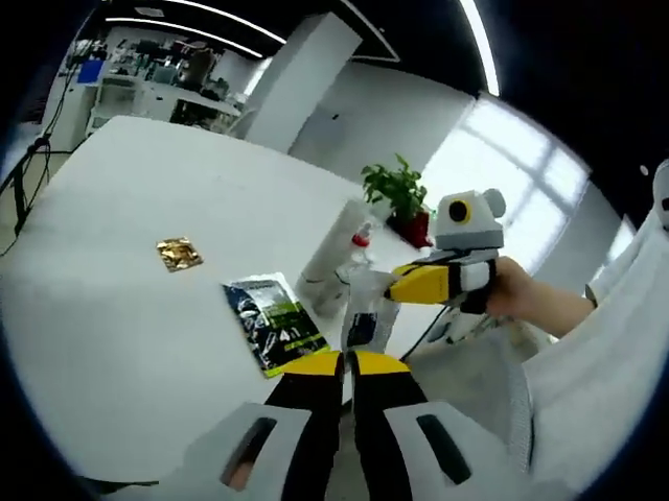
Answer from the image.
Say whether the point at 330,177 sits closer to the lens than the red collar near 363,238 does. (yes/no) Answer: no
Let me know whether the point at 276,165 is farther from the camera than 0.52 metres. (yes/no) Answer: yes
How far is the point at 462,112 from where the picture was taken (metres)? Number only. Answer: 2.10
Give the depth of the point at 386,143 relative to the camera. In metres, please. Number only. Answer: 2.72
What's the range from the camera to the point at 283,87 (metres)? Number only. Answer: 2.21
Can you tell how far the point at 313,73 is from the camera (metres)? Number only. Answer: 2.26
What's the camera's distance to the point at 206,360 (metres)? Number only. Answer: 0.19
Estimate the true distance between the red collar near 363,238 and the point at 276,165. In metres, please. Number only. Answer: 0.75
